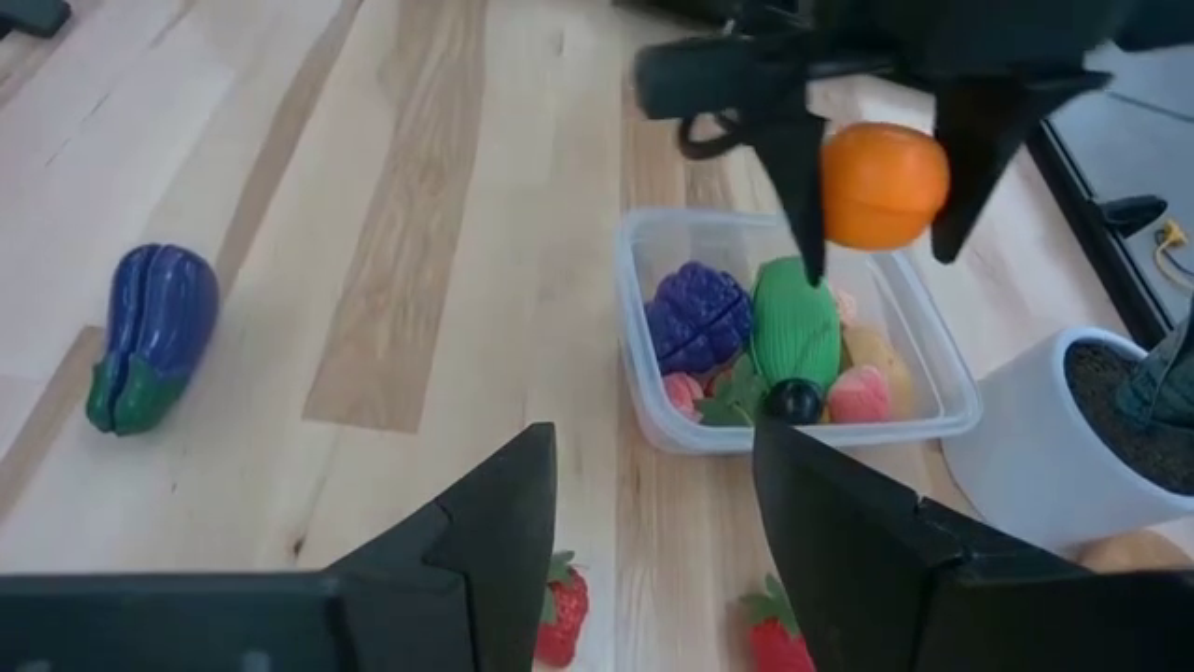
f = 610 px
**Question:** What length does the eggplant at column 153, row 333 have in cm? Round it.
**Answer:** 7 cm

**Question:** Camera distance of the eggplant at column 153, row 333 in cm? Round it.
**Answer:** 21 cm

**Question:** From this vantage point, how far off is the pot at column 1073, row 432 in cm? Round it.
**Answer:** 27 cm

